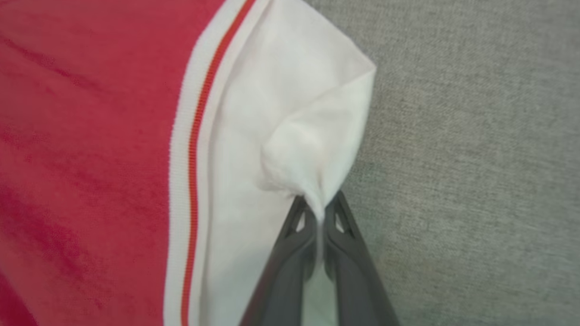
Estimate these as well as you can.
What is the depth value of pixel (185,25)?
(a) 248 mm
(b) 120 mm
(b) 120 mm

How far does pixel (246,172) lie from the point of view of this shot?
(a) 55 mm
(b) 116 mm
(b) 116 mm

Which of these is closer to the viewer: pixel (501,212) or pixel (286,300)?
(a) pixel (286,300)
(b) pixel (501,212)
(a) pixel (286,300)

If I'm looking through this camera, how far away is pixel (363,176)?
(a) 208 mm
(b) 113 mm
(b) 113 mm

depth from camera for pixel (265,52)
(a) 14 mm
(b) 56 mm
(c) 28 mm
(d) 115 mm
(d) 115 mm

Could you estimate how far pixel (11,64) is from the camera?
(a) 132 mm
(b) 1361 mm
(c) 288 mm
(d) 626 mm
(a) 132 mm

